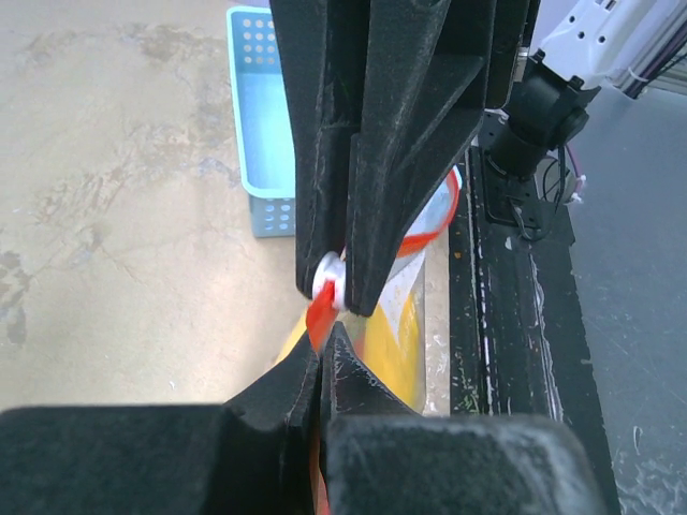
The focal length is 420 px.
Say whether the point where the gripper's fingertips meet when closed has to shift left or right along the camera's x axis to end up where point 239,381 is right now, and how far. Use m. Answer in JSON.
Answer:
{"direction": "left", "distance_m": 0.084}

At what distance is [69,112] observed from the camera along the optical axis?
0.469 metres

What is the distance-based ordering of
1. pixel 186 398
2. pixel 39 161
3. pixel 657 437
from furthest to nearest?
1. pixel 39 161
2. pixel 657 437
3. pixel 186 398

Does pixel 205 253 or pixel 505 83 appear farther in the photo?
pixel 205 253

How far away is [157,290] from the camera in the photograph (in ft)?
1.239

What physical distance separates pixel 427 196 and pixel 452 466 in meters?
0.103

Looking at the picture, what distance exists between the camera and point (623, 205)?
21.70 inches

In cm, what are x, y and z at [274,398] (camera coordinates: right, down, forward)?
(-1.5, 2.7, 8.1)

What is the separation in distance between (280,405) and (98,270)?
0.370 meters

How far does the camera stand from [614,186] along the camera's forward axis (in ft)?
1.871

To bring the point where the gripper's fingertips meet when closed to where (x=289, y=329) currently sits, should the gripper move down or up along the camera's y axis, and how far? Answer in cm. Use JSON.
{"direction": "down", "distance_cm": 3.8}

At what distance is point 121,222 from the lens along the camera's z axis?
407 millimetres

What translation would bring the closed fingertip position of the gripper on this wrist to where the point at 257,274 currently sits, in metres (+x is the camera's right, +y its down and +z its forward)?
(-0.081, -0.012, 0.257)

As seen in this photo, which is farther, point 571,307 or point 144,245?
point 571,307

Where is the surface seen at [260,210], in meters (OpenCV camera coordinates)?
(-0.081, -0.046, 0.382)

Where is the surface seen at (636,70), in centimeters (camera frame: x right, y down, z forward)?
(47.9, -31.9, 68.8)

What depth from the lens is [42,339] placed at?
337mm

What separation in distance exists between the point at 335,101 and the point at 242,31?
0.494 metres

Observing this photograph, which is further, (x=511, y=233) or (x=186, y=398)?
(x=511, y=233)

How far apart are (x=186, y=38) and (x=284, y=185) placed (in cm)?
29.7

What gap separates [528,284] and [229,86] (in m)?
0.443

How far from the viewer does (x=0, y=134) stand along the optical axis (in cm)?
43.5

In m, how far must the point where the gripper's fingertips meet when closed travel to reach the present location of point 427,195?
0.059

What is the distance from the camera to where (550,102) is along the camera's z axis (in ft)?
1.385

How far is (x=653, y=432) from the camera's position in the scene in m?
0.388

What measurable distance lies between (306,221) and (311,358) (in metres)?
0.035

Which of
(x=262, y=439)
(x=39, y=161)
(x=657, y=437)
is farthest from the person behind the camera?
(x=39, y=161)
